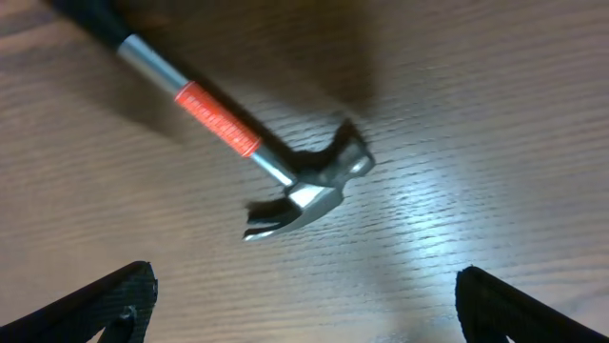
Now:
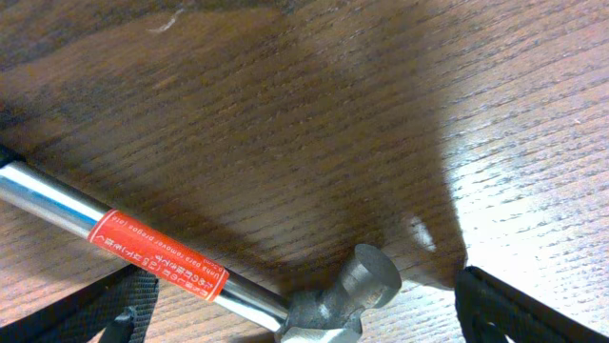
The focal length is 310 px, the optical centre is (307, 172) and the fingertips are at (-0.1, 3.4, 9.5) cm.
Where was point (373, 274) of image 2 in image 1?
[359, 150]
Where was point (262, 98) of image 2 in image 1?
[308, 20]
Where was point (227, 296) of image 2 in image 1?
[258, 155]
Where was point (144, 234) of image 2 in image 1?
[213, 99]
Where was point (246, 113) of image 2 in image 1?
[295, 30]
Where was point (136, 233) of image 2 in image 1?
[208, 98]
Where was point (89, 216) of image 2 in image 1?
[178, 81]
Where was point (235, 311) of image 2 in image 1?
[263, 165]
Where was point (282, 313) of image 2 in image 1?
[292, 175]
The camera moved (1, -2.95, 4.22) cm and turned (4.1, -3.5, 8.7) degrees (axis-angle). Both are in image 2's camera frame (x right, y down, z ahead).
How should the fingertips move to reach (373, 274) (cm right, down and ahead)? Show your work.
In image 1: (359, 150)
Lens distortion: small
Without the rotation = (359, 150) rotated by (-4.1, 3.5, -8.7) degrees = (376, 163)
Parallax in y = 163 - 274 = -111 px
Pixels from centre = 163 - 172 = -9 px
Depth = (focal length * move down - pixels from centre * move ahead) / parallax = (310 * (-2.95) - (-9) * 4.22) / (-111) = (-914.5 - (-37.98)) / (-111) = -876.52 / (-111) = 7.9 cm
Right of the camera = (x - centre x) * depth / focal length = (373 - 307) * 7.9 / 310 = 1.7 cm
Down from the camera = (y - centre y) * depth / focal length = (274 - 172) * 7.9 / 310 = 2.6 cm
Offset = (right, down, depth) - fingertips = (1.7, 2.6, 7.9) - (-0.1, 3.4, 9.5) = (1.8, -0.8, -1.6) cm
Would the fingertips close on that exact spot? maybe
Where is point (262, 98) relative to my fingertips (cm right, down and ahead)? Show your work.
In image 1: (308, 20)
Lens distortion: small
Without the rotation = (308, 20) rotated by (-4.1, 3.5, -8.7) degrees = (306, 47)
Parallax in y = 47 - 98 = -51 px
Pixels from centre = 47 - 172 = -125 px
Depth = (focal length * move down - pixels from centre * move ahead) / parallax = (310 * (-2.95) - (-125) * 4.22) / (-51) = (-914.5 - (-527.5)) / (-51) = -387 / (-51) = 7.6 cm
Right of the camera = (x - centre x) * depth / focal length = (262 - 307) * 7.6 / 310 = -1.1 cm
Down from the camera = (y - centre y) * depth / focal length = (98 - 172) * 7.6 / 310 = -1.8 cm
Offset = (right, down, depth) - fingertips = (-1.1, -1.8, 7.6) - (-0.1, 3.4, 9.5) = (-1.0, -5.2, -1.9) cm
Would the fingertips close on that exact spot? no
